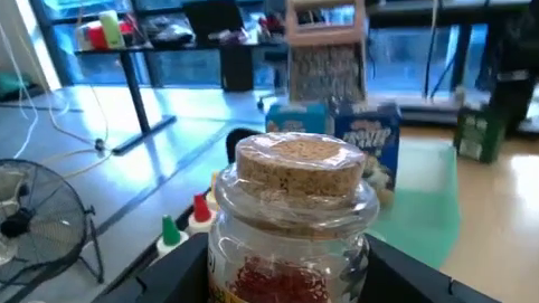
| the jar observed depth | 0.079 m |
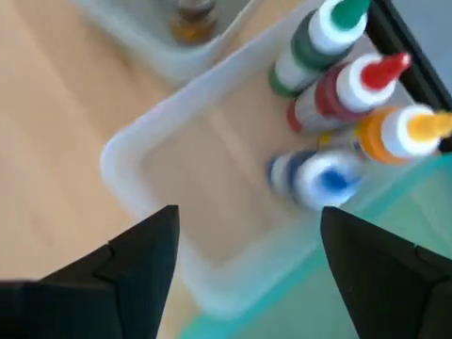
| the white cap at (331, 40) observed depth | 0.167 m |
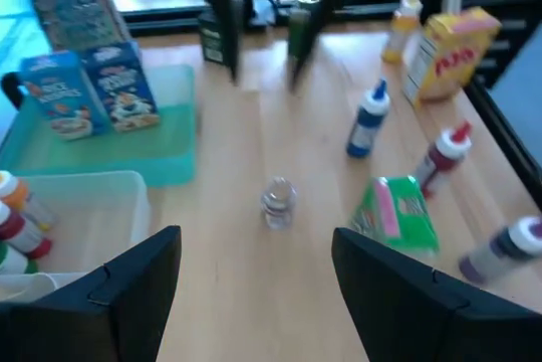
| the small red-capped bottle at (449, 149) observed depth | 0.343 m |
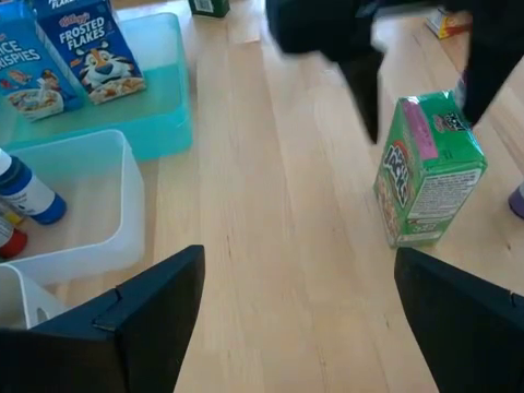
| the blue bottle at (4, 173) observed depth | 0.305 m |
